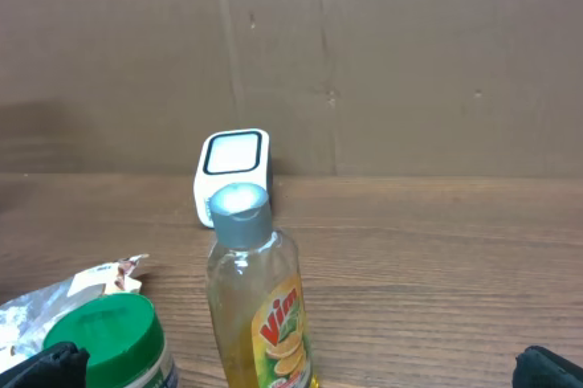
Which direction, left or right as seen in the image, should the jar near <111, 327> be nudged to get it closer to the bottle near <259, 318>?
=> Right.
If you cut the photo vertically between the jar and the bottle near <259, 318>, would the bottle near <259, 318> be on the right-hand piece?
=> Yes.
